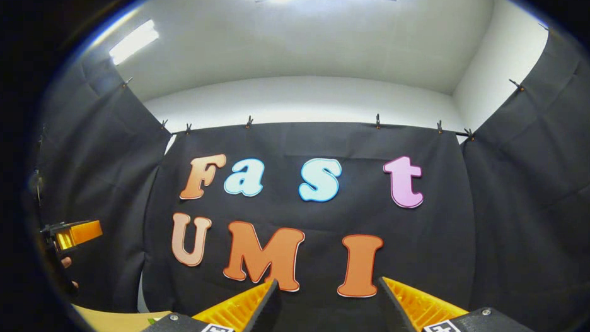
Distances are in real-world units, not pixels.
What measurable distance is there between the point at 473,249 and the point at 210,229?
1111mm

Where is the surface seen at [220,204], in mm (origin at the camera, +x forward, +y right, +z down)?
(733, -293, 156)

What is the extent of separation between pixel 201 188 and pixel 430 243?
0.98 m

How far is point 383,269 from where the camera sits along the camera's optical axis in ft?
1.98

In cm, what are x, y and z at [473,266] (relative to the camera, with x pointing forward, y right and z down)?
(49.8, 75.1, 46.5)

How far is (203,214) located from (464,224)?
1110 mm

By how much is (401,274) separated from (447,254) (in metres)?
0.23

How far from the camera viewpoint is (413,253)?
611mm

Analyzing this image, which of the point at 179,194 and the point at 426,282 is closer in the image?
the point at 426,282

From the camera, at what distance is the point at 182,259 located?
2.034ft

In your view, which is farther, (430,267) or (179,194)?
(179,194)

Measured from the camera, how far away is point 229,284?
1.970 ft

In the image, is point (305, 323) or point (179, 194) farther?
point (179, 194)

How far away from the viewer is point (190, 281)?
1.910 feet

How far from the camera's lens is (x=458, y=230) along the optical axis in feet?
2.01

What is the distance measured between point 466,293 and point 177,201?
132.8 centimetres

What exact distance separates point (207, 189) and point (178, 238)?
255mm

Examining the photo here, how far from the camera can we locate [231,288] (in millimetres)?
595

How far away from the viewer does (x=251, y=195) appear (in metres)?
0.74

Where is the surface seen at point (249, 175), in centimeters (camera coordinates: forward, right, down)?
(78.7, -18.1, 3.7)

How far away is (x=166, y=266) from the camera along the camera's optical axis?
0.59m
